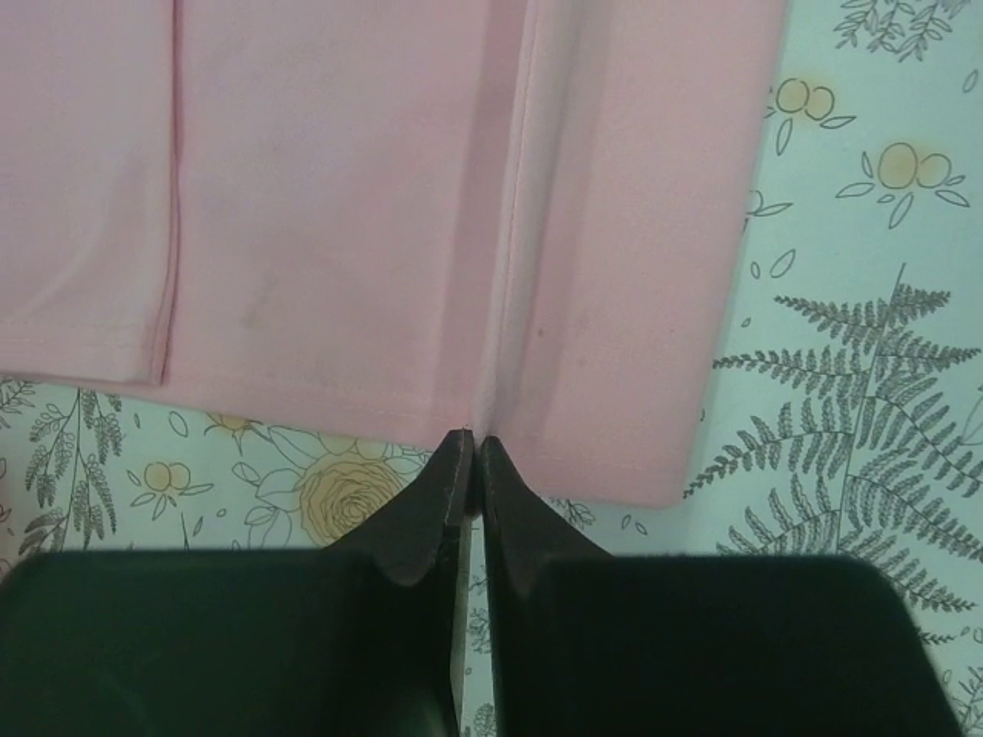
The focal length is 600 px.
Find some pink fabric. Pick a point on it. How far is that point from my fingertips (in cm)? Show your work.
Where the fingertips would meet: at (473, 447), depth ≈ 14.9 cm
Pink fabric: at (463, 214), depth ≈ 18.7 cm
Ahead = object depth − fingertip depth = 18.7 − 14.9 = 3.8 cm
Right of the fingertips ≈ -0.4 cm
Down from the fingertips ≈ -6.8 cm
Straight-line distance = √(ahead² + right² + down²) = √(3.8² + (-0.4)² + (-6.8)²) = 7.8 cm
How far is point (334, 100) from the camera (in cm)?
18.6
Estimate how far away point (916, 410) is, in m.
0.18
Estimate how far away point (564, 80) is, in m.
0.17
